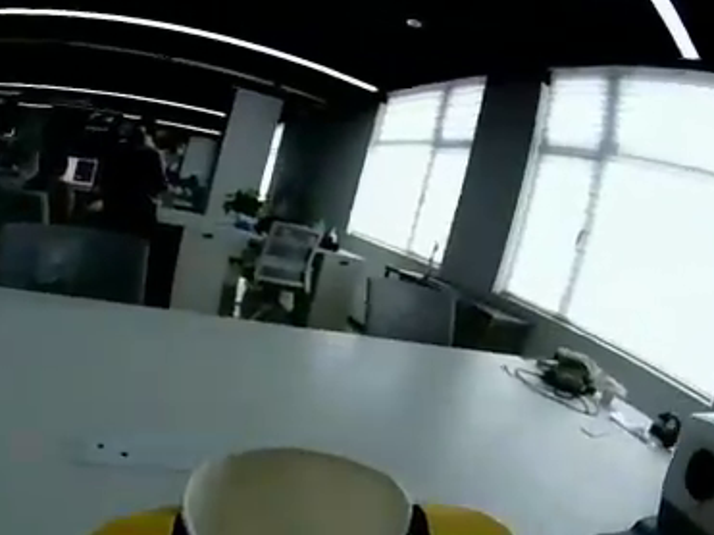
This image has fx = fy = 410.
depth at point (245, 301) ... 3.57 m
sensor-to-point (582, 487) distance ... 0.64 m
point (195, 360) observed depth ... 0.71 m
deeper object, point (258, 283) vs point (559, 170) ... Point (258, 283)
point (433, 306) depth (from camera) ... 1.66 m
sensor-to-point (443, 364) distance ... 1.19 m
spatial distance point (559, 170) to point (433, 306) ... 1.70 m
